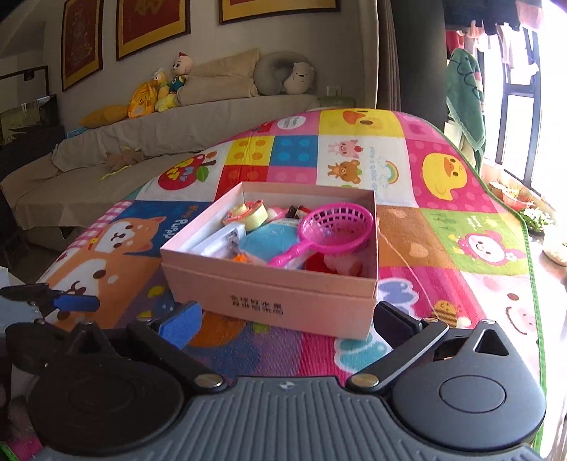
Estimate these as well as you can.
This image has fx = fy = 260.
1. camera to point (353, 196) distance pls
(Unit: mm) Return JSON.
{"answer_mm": 349}
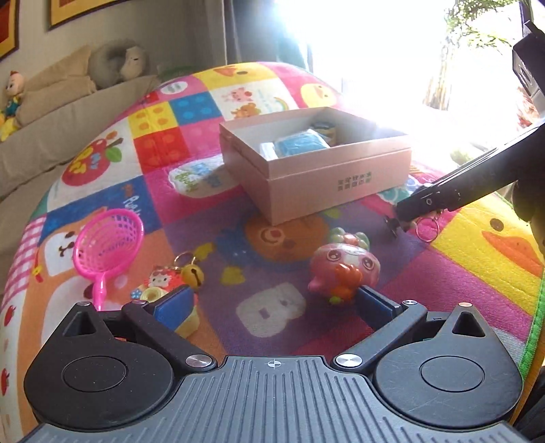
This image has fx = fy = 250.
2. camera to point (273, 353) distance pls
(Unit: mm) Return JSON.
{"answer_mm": 146}
